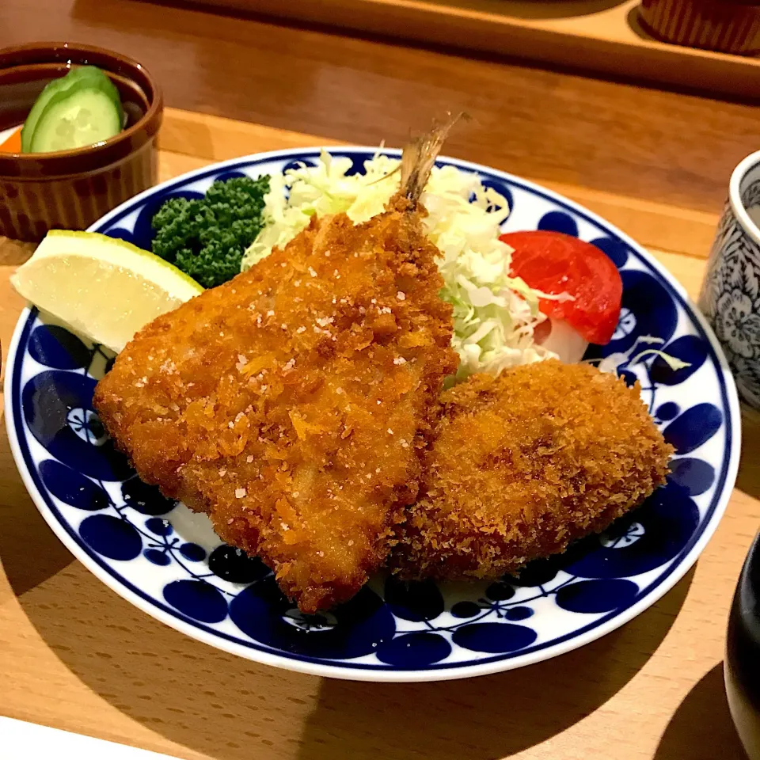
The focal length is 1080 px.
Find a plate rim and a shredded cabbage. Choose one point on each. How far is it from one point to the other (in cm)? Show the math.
Plate rim: at (381, 671), depth: about 28.0 cm
Shredded cabbage: at (448, 227), depth: about 37.8 cm
Difference in the image plane: about 13.1 cm
Depth difference = 37.8 - 28.0 = 9.8 cm
Straight-line distance = sqrt(difference in the image plane^2 + depth difference^2) = sqrt(13.1^2 + 9.8^2) = 16.4 cm
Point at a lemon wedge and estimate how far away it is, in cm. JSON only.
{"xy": [100, 285], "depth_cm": 34.7}
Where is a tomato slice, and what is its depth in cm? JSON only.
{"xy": [571, 279], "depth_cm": 37.8}
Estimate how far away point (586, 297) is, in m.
0.37
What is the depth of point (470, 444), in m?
0.32
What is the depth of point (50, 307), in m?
0.34
